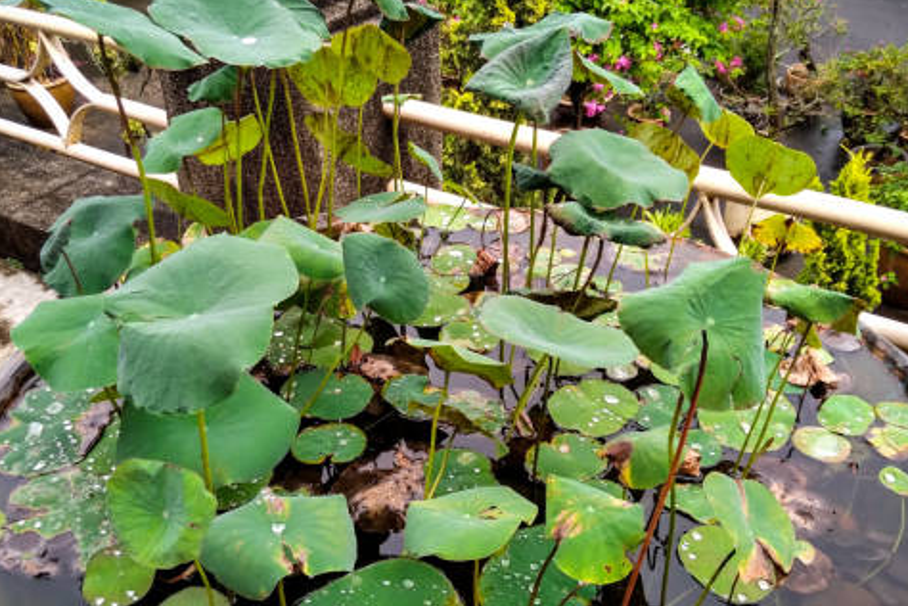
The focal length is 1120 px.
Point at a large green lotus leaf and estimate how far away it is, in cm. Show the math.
Pixel: (198, 321)
Edges: (125, 394), (272, 246)
Span in pixels = √((272 - 125)² + (394 - 246)²) = 209 px
True span ≈ 21.0 cm
Distance from the camera = focal length × true span / span in pixels = 1120 × 21.0 / 209 = 112.5 cm
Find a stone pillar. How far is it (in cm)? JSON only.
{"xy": [372, 112], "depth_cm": 227.9}
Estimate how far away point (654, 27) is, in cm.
508.4
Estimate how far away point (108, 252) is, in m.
1.444
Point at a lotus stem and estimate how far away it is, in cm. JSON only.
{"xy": [659, 509], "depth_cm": 117.1}
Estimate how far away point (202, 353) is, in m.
1.060
